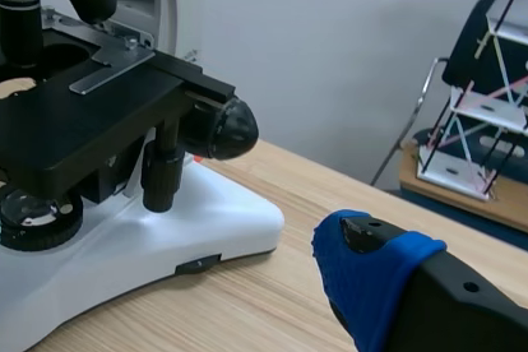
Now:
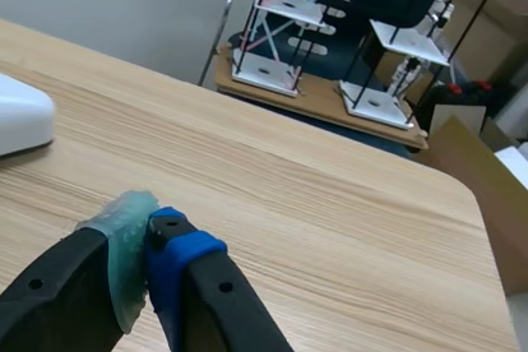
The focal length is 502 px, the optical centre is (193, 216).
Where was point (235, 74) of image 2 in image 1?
[421, 173]
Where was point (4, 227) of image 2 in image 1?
[234, 324]
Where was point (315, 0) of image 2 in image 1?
[518, 103]
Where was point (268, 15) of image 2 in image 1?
[463, 117]
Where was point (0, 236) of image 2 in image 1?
[231, 332]
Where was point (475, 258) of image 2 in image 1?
out of view
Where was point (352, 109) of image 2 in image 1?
out of view
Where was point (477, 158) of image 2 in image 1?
out of view
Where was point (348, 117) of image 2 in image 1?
out of view
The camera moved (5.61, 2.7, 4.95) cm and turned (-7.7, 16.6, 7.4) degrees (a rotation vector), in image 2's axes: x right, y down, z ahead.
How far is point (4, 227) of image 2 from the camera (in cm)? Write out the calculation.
In image 1: (234, 324)
Lens distortion: small
Without the rotation = (234, 324) rotated by (7.7, -16.6, -7.4) degrees = (97, 259)
Parallax in x = 97 - 4 = 93 px
Pixels from centre = 97 - 193 = -96 px
Depth = (focal length · move right - pixels from centre · move ahead) / parallax = (502 · 5.61 - (-96) · 4.95) / 93 = (2816.22 - (-475.2)) / 93 = 3291.42 / 93 = 35.4 cm
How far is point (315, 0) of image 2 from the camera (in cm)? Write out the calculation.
In image 1: (518, 103)
Lens distortion: too large to triangulate
Depth ≈ 113.9 cm
